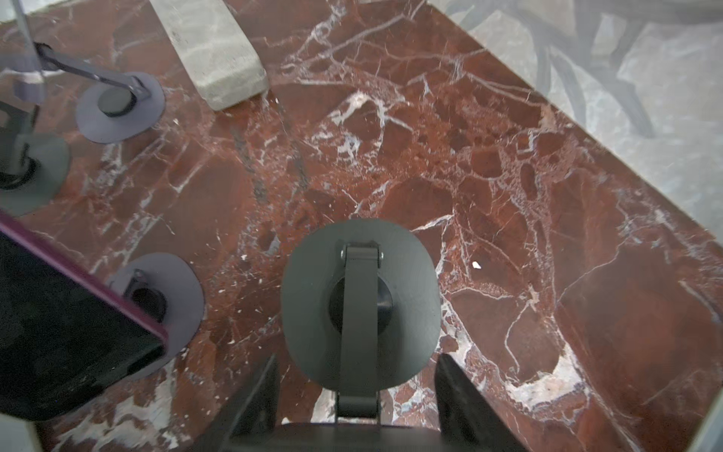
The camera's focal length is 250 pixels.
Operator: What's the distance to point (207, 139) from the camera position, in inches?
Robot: 9.9 in
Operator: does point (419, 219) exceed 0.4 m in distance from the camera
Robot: no
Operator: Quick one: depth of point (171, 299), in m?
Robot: 0.199 m
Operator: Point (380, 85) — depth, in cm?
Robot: 28.4 cm
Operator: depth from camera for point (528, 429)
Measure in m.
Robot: 0.181 m
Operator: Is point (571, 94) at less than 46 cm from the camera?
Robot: yes
